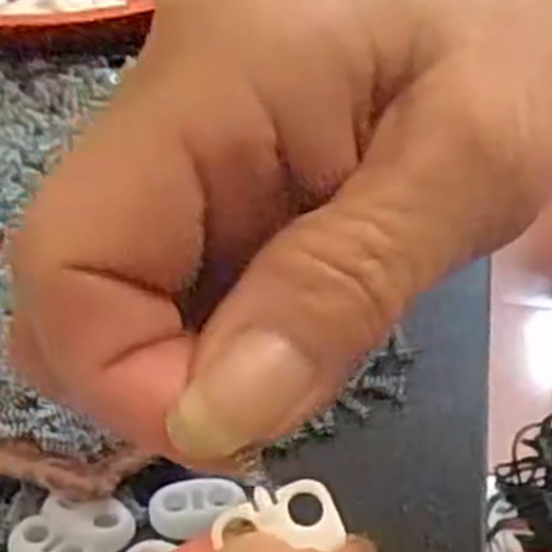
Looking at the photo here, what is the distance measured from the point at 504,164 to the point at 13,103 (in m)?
0.26

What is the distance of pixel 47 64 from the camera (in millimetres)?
390

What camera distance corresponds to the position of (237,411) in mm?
139

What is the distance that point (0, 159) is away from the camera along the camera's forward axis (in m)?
0.34

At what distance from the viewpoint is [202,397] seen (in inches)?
5.47

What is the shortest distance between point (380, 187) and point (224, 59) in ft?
0.09

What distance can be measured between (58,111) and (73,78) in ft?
0.07

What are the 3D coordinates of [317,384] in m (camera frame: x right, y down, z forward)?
(0.006, 0.016, 0.143)

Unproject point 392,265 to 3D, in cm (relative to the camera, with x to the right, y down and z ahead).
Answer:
(1.7, -0.1, 14.3)

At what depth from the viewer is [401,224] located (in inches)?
5.65

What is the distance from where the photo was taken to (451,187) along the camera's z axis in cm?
14.4

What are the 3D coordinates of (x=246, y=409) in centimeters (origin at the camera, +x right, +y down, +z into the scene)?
(-0.4, 1.9, 13.9)

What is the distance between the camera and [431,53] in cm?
14.9

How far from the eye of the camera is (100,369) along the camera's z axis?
14.1cm

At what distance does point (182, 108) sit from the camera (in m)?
0.14

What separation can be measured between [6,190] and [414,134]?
0.680ft
